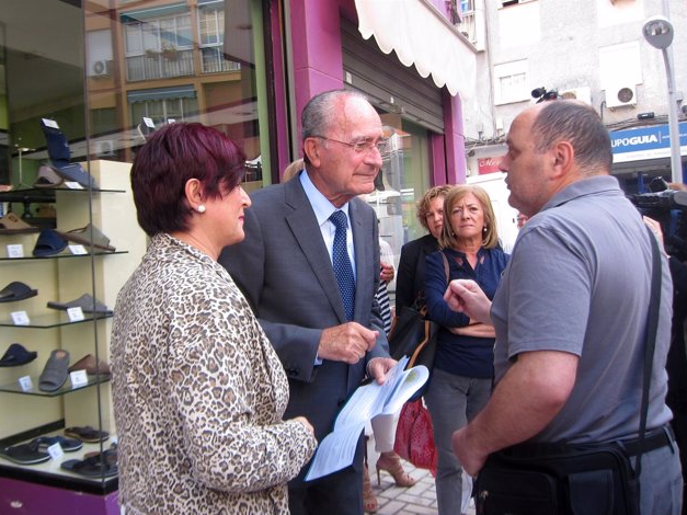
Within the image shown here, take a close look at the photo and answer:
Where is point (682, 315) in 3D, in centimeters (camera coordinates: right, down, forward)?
(161, 27, 293)

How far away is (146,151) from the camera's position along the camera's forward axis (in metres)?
1.47

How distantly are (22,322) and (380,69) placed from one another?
13.3 ft

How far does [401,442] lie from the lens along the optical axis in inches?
150

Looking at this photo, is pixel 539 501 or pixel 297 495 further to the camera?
pixel 297 495

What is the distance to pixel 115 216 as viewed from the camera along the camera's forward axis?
3.54 m

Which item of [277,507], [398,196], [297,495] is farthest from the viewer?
[398,196]

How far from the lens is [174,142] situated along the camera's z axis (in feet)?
4.77

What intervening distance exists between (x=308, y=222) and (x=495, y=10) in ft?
75.6

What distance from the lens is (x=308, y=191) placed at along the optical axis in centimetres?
228

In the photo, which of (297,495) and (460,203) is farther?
(460,203)

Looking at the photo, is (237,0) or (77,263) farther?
(237,0)

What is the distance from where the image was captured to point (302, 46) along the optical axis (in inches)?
172

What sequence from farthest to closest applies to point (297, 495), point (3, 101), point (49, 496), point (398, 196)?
point (398, 196) > point (3, 101) > point (49, 496) > point (297, 495)

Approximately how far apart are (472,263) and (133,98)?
8.47ft

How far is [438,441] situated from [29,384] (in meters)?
2.40

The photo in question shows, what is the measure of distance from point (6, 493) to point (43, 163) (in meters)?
1.86

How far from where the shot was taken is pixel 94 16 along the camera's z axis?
397cm

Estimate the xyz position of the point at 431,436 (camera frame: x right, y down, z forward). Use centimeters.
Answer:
(55, 112, 380)

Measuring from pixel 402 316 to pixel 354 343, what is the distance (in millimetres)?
1548

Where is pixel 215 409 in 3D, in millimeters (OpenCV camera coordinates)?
(-263, 311, 1239)

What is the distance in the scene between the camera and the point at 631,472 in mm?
1539

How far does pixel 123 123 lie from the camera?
405 cm
